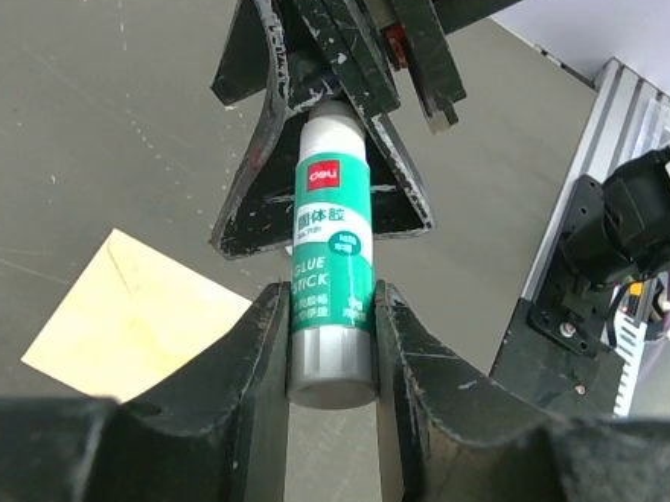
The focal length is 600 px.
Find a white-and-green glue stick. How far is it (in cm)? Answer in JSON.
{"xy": [332, 254], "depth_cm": 13.9}
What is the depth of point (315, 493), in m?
0.410
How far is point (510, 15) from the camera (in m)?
0.755
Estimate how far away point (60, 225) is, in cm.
43.5
